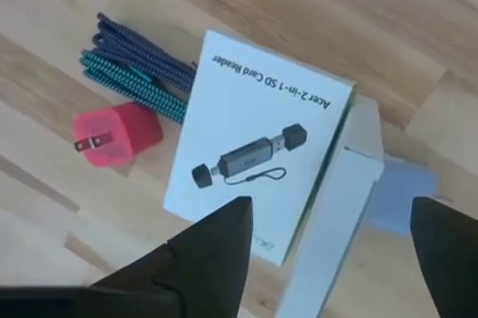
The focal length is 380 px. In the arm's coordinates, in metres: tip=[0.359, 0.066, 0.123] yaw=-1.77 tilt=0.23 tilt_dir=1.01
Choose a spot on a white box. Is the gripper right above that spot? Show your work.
White box: pixel (354, 167)
Where the gripper would land: (339, 187)
Offset right in the picture ≈ 0.005 m
Offset up in the picture ≈ 0.007 m
Picture right, in the arm's axes = (cos(yaw), sin(yaw)) = (cos(-1.77), sin(-1.77)) = (-0.198, -0.980)
Picture up, in the arm's axes = (-sin(yaw), cos(yaw)) = (0.980, -0.198)
Move = offset right × picture right + offset up × picture up = 0.005 × (-0.198, -0.980) + 0.007 × (0.980, -0.198) = (0.006, -0.006) m
Goal = tip + move = (0.359, 0.066) + (0.006, -0.006) = (0.365, 0.060) m
Length of the move = √(0.006² + (-0.006)²) = 0.008 m
Lined up (within 0.02 m)? 0.008 < 0.02, so yes
